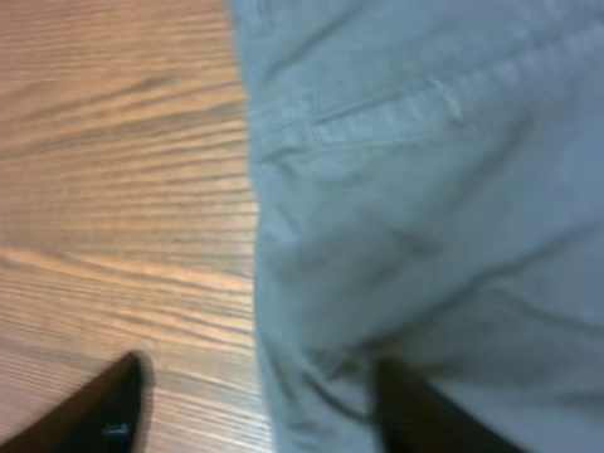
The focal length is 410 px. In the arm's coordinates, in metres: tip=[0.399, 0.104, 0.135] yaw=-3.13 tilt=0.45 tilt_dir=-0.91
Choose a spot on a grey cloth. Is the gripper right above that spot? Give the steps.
Grey cloth: pixel (456, 117)
Spot straight below the gripper: (330, 269)
Gap right in the image: about 0.062 m
Gap up in the image: about 0.082 m
Image right, in the arm's axes = (cos(yaw), sin(yaw)) = (cos(-3.13), sin(-3.13)) = (-1.000, -0.012)
Image up, in the arm's axes = (-sin(yaw), cos(yaw)) = (0.012, -1.000)
Move = gap right * image right + gap up * image up = 0.062 * (-1.000, -0.012) + 0.082 * (0.012, -1.000) = (-0.061, -0.083) m
Goal = tip + move = (0.399, 0.104) + (-0.061, -0.083) = (0.338, 0.021) m
Length of the move = sqrt((-0.061)^2 + (-0.083)^2) = 0.103 m
Lined up (within 0.02 m)? 0.103 >= 0.02, so no
